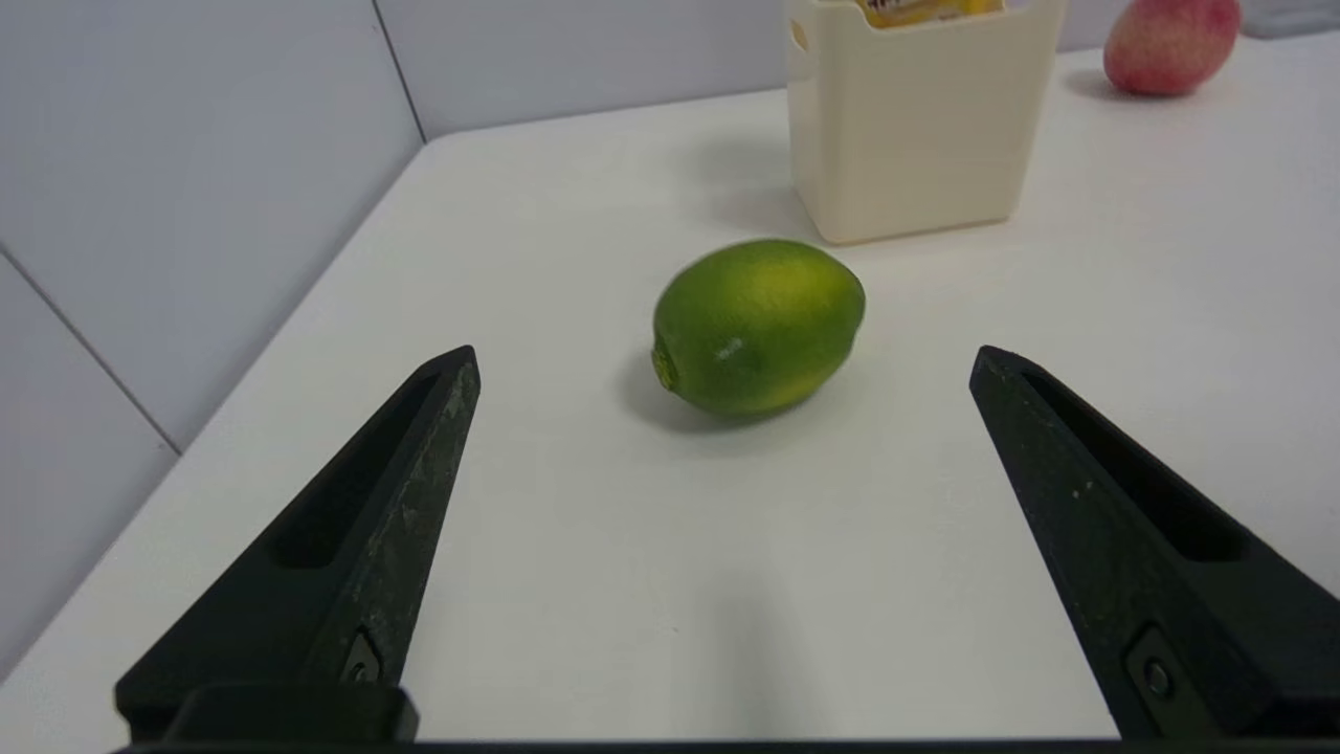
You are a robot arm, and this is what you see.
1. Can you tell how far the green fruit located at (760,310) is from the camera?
Close to 25.5 cm.
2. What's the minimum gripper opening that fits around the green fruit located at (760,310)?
Maybe 8.1 cm.
